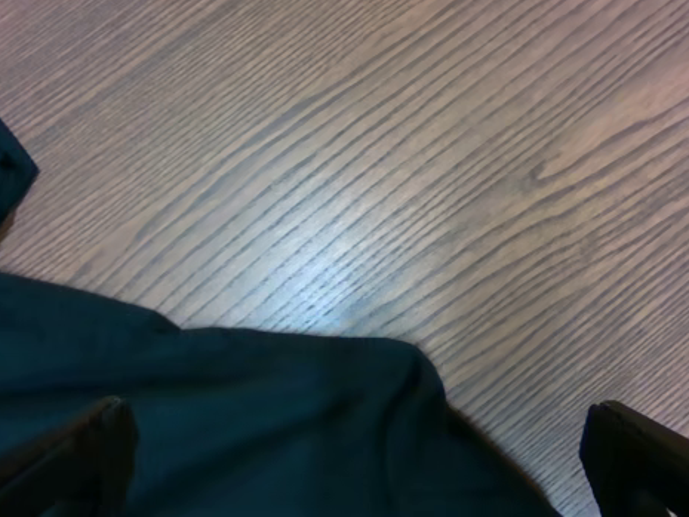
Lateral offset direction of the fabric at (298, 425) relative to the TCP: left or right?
left
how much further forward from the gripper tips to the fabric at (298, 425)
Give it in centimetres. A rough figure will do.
13 cm
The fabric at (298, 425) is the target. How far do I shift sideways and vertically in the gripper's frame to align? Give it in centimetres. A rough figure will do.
3 cm to the left, 13 cm down
